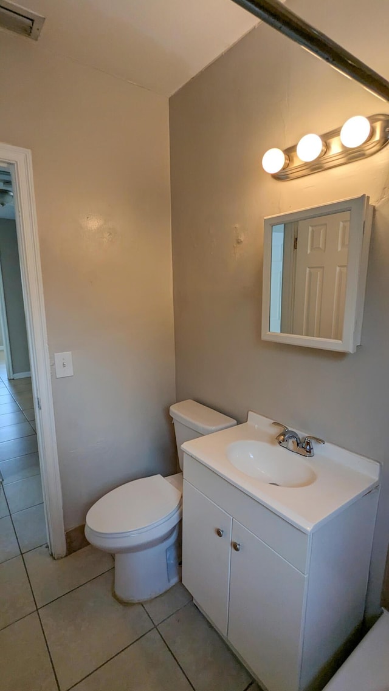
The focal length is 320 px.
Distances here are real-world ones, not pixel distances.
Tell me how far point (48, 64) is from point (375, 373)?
1.91 m

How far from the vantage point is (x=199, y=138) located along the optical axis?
168 cm

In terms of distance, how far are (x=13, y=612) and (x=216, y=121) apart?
2.51 metres

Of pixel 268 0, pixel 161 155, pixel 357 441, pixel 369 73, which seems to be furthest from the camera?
pixel 161 155

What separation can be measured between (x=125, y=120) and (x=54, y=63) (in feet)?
1.24

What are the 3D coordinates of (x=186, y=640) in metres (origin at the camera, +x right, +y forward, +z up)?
(-0.03, 1.37, -1.26)

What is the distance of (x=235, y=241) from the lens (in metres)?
1.54

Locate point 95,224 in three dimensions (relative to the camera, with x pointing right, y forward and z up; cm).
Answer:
(-52, 169, 63)

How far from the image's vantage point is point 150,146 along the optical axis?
1.83 meters

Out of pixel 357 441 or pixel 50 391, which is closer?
pixel 357 441

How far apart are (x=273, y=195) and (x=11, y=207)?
4.02 metres

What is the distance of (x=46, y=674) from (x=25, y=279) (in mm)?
1640

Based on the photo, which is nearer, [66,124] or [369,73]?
[369,73]

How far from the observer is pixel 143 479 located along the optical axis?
69.2 inches

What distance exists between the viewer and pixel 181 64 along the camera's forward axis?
1.57m

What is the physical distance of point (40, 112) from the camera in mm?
1478

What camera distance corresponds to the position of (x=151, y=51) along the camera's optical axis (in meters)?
1.48

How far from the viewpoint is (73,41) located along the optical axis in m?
1.41

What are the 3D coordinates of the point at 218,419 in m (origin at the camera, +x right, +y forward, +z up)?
(0.12, 1.67, -0.38)

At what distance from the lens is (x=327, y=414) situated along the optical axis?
4.07 ft

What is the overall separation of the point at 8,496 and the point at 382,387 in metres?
2.52

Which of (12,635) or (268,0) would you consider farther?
(12,635)

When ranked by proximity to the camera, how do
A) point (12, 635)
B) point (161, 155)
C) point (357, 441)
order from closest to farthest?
point (357, 441) < point (12, 635) < point (161, 155)
